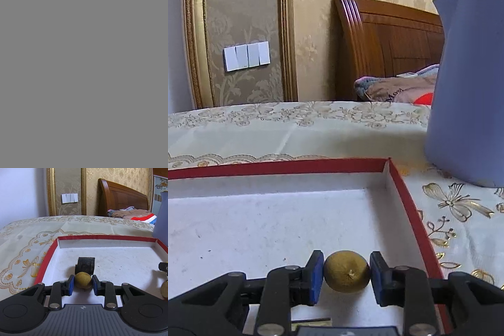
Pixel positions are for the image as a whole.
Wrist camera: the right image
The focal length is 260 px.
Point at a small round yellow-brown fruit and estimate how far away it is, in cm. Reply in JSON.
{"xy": [346, 274], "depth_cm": 12.5}
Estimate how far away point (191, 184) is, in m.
0.25
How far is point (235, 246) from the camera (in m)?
0.20
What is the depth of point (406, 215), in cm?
20.3
